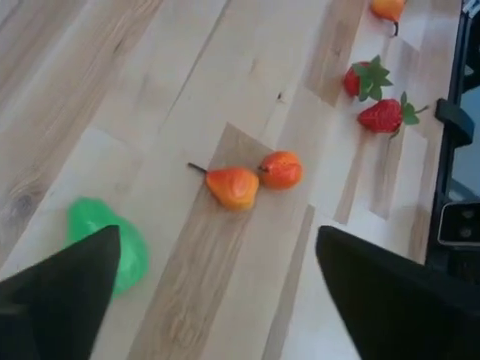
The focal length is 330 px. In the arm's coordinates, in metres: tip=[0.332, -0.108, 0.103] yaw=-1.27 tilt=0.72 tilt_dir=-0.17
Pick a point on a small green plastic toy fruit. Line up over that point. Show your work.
Small green plastic toy fruit: at (133, 254)
Where the gripper would land: (148, 257)
Gap right in the image ≈ -0.013 m
Gap up in the image ≈ 0.000 m
Image right, in the arm's axes = (cos(yaw), sin(yaw)) = (cos(-1.27), sin(-1.27)) = (0.296, -0.955)
Image up, in the arm's axes = (-sin(yaw), cos(yaw)) = (0.955, 0.296)
Move = gap right * image right + gap up * image up = -0.013 * (0.296, -0.955) + 0.000 * (0.955, 0.296) = (-0.004, 0.012) m
New position = tip + move = (0.332, -0.108) + (-0.004, 0.012) = (0.328, -0.096) m
Distance to move = sqrt((-0.004)^2 + 0.012^2) = 0.013 m
Lined up to begin with (within 0.02 m)? 0.013 < 0.02, so yes
